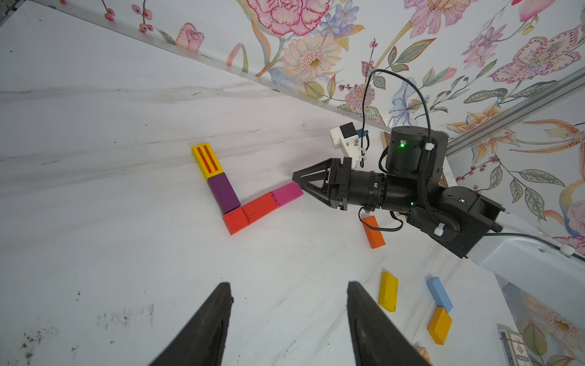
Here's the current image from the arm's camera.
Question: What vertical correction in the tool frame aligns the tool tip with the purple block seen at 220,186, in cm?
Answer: 7cm down

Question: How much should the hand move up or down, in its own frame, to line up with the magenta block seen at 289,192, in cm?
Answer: 10cm down

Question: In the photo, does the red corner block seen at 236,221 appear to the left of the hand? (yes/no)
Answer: yes

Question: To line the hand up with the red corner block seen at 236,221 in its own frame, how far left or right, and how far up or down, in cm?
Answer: 8cm to the left / 11cm down

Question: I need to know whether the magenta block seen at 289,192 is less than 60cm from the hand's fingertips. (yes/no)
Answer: yes

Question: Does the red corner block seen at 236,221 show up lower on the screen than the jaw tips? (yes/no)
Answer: no

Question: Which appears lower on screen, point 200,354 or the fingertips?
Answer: point 200,354

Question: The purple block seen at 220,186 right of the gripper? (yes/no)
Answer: no

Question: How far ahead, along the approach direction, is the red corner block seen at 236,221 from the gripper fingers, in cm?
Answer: approximately 19cm

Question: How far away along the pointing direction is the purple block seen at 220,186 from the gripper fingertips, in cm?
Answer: approximately 23cm

